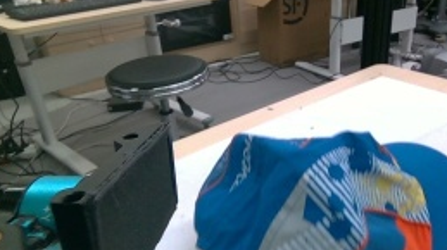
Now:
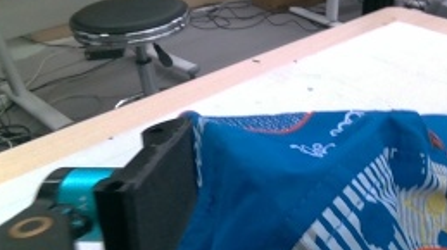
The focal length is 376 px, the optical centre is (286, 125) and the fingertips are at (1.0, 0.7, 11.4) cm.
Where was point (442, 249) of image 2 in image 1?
[387, 211]
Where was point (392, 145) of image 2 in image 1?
[351, 146]
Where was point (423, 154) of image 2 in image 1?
[369, 152]
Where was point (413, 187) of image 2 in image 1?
[365, 171]
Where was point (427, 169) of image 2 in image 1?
[372, 161]
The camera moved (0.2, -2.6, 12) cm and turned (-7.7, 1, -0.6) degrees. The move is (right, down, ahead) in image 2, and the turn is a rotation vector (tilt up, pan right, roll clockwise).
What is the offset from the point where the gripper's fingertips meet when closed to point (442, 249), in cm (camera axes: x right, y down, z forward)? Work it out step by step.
In image 1: (387, 211)
Lens distortion: small
With the camera's turn undone = (387, 211) rotated by (7.7, -1, 0.6) degrees = (377, 160)
Shift in y = 160 - 249 = -89 px
Pixels from centre = 160 - 125 = 35 px
Depth = (focal length * move down - pixels from centre * move ahead) / shift = (376 * (-2.6) - 35 * 12) / (-89) = (-977.6 - 420) / (-89) = -1397.6 / (-89) = 15.7 cm
Right of the camera = (x - centre x) * depth / focal length = (442 - 286) * 15.7 / 376 = 6.5 cm
Down from the camera = (y - centre y) * depth / focal length = (249 - 125) * 15.7 / 376 = 5.2 cm
Offset = (right, down, depth) - fingertips = (6.5, 5.2, 15.7) - (1.0, 0.7, 11.4) = (5.5, 4.5, 4.3) cm
Is that point where the fingertips would close? no
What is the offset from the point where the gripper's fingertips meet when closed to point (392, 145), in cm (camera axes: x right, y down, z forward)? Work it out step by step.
In image 1: (351, 146)
Lens distortion: small
With the camera's turn undone = (351, 146) rotated by (7.7, -1, 0.6) degrees = (344, 96)
Shift in y = 96 - 145 = -49 px
Pixels from centre = 96 - 125 = -29 px
Depth = (focal length * move down - pixels from centre * move ahead) / shift = (376 * (-2.6) - (-29) * 12) / (-49) = (-977.6 - (-348)) / (-49) = -629.6 / (-49) = 12.8 cm
Right of the camera = (x - centre x) * depth / focal length = (392 - 286) * 12.8 / 376 = 3.6 cm
Down from the camera = (y - centre y) * depth / focal length = (145 - 125) * 12.8 / 376 = 0.7 cm
Offset = (right, down, depth) - fingertips = (3.6, 0.7, 12.8) - (1.0, 0.7, 11.4) = (2.6, 0.0, 1.4) cm
Is that point where the fingertips would close? maybe
